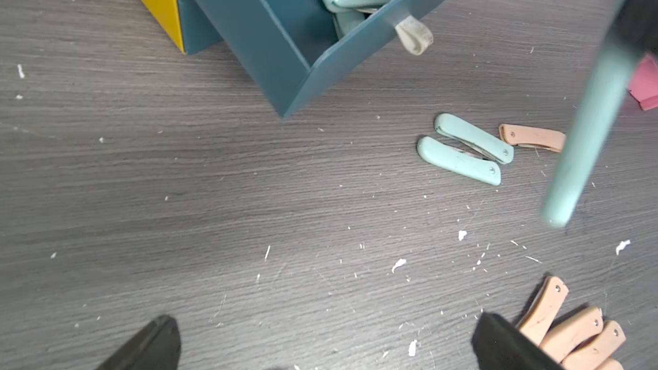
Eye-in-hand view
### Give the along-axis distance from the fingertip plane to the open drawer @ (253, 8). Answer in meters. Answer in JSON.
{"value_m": 0.093}

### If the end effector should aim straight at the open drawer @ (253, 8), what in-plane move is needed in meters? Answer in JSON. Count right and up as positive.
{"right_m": -0.030, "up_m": 0.080}

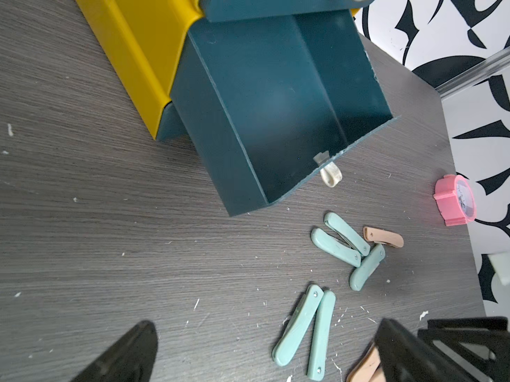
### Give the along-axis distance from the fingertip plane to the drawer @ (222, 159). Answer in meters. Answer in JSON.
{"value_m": 0.090}

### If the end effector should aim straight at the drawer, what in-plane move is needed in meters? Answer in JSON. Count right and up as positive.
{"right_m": -0.027, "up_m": 0.041}

